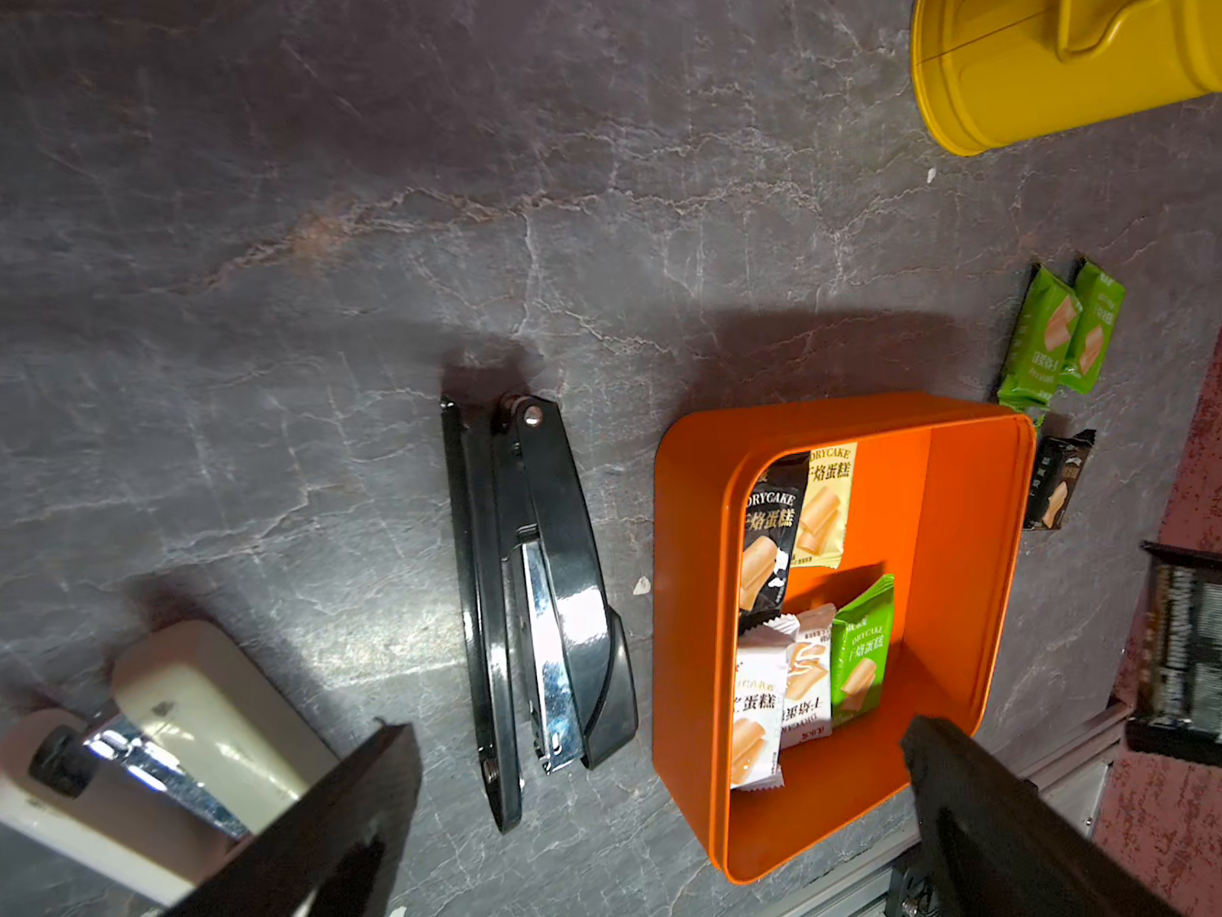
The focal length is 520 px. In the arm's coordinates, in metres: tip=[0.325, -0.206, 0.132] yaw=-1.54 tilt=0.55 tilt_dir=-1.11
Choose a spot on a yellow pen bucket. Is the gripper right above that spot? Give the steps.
Yellow pen bucket: at (1023, 68)
Spot straight below the gripper: (528, 548)
Gap right in the picture ≈ 0.201 m
Gap up in the picture ≈ 0.162 m
Picture right, in the arm's axes = (cos(yaw), sin(yaw)) = (cos(-1.54), sin(-1.54)) = (0.031, -1.000)
Picture up, in the arm's axes = (-sin(yaw), cos(yaw)) = (1.000, 0.031)
Move = gap right × picture right + gap up × picture up = 0.201 × (0.031, -1.000) + 0.162 × (1.000, 0.031) = (0.168, -0.196) m
Goal = tip + move = (0.325, -0.206) + (0.168, -0.196) = (0.493, -0.402) m
Distance to move = √(0.168² + (-0.196)²) = 0.258 m
Lined up (within 0.02 m)? 0.258 ≥ 0.02, so no
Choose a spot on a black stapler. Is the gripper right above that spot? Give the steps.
Black stapler: at (529, 575)
Spot straight below the gripper: (528, 548)
Gap right in the picture ≈ 0.000 m
Gap up in the picture ≈ -0.010 m
Picture right, in the arm's axes = (cos(yaw), sin(yaw)) = (cos(-1.54), sin(-1.54)) = (0.031, -1.000)
Picture up, in the arm's axes = (-sin(yaw), cos(yaw)) = (1.000, 0.031)
Move = gap right × picture right + gap up × picture up = 0.000 × (0.031, -1.000) + (-0.010) × (1.000, 0.031) = (-0.010, 0.000) m
Goal = tip + move = (0.325, -0.206) + (-0.010, 0.000) = (0.315, -0.206) m
Distance to move = √((-0.010)² + 0.000²) = 0.010 m
Lined up (within 0.02 m)? 0.010 < 0.02, so yes
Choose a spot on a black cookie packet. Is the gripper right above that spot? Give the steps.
Black cookie packet: at (1059, 453)
Spot straight below the gripper: (528, 548)
Gap right in the picture ≈ 0.370 m
Gap up in the picture ≈ -0.015 m (as if seen from straight overhead; perspective puts the point's pixel above the landing spot)
Picture right, in the arm's axes = (cos(yaw), sin(yaw)) = (cos(-1.54), sin(-1.54)) = (0.031, -1.000)
Picture up, in the arm's axes = (-sin(yaw), cos(yaw)) = (1.000, 0.031)
Move = gap right × picture right + gap up × picture up = 0.370 × (0.031, -1.000) + (-0.015) × (1.000, 0.031) = (-0.004, -0.370) m
Goal = tip + move = (0.325, -0.206) + (-0.004, -0.370) = (0.321, -0.576) m
Distance to move = √((-0.004)² + (-0.370)²) = 0.370 m
Lined up (within 0.02 m)? 0.370 ≥ 0.02, so no
